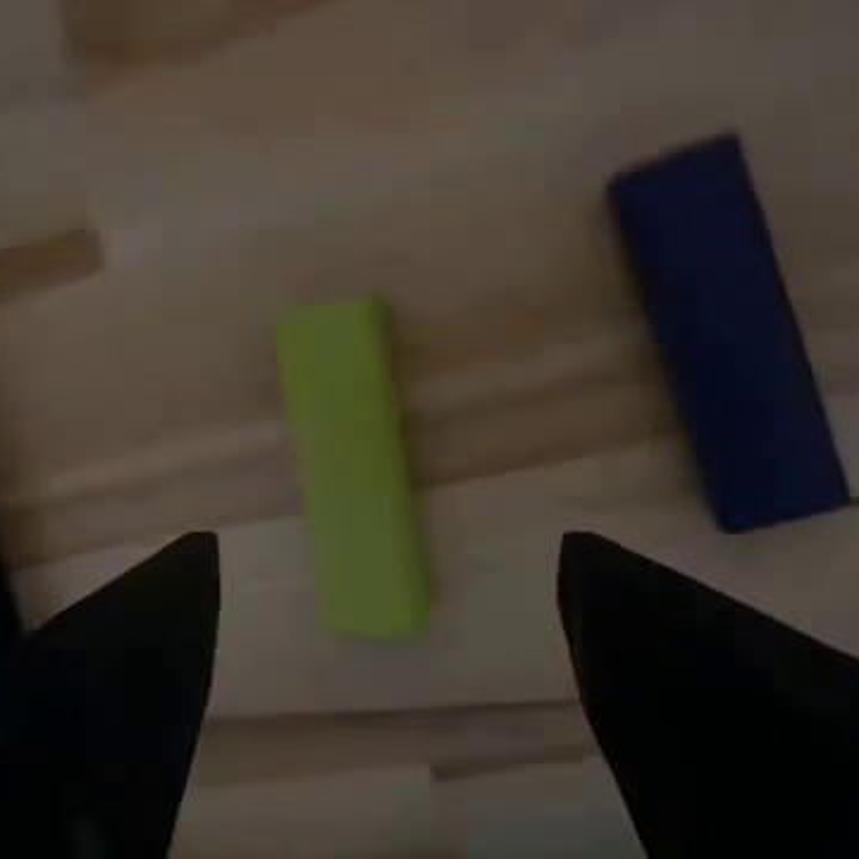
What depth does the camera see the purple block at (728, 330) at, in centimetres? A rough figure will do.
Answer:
15
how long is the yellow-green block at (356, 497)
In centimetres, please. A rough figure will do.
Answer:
8
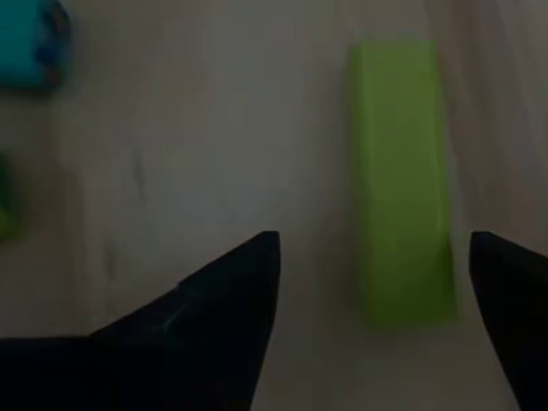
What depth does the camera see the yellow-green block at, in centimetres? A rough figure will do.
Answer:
11
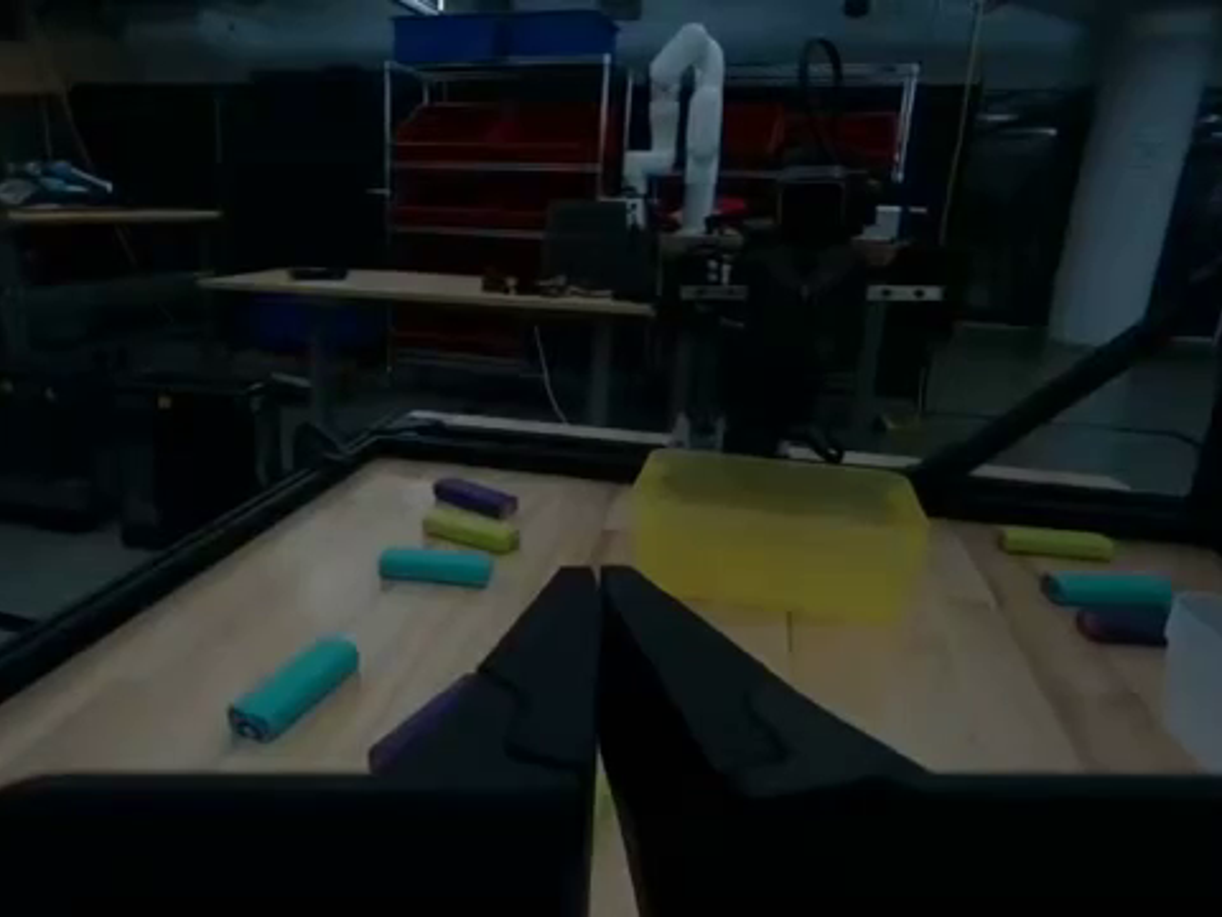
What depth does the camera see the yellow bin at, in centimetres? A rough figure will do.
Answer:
52
